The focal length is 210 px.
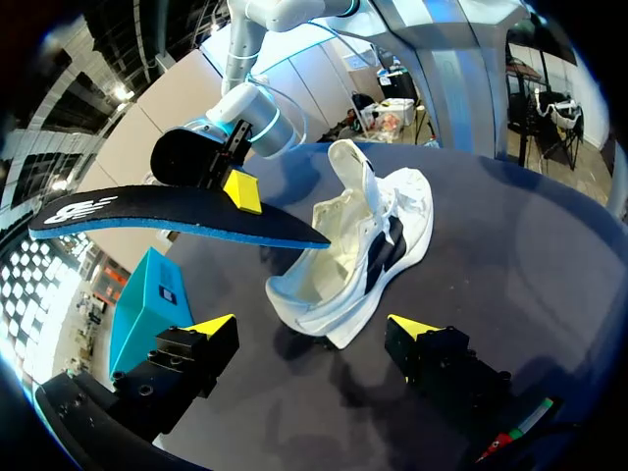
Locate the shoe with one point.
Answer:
[353, 245]

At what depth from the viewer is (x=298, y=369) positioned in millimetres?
243

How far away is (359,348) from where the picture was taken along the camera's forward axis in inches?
8.91

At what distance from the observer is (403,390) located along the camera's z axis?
168 millimetres

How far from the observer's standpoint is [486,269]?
194 millimetres

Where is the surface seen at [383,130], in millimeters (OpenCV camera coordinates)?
(761, -1184, 1912)

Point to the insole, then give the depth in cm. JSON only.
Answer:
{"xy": [167, 210], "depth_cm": 9.0}

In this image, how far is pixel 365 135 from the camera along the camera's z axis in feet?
7.035

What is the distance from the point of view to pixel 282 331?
0.969 ft

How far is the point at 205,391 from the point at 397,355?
91 millimetres

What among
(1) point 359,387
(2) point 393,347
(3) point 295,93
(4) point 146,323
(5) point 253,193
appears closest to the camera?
(2) point 393,347

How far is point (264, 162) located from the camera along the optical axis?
2.654ft

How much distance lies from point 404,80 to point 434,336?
2.691 m

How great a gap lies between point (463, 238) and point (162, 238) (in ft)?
6.302

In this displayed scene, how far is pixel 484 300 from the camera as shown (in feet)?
0.578

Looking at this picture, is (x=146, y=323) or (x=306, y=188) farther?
(x=306, y=188)

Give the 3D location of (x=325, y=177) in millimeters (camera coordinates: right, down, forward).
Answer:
(32, -156, 496)

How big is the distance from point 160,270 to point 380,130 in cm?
230.6
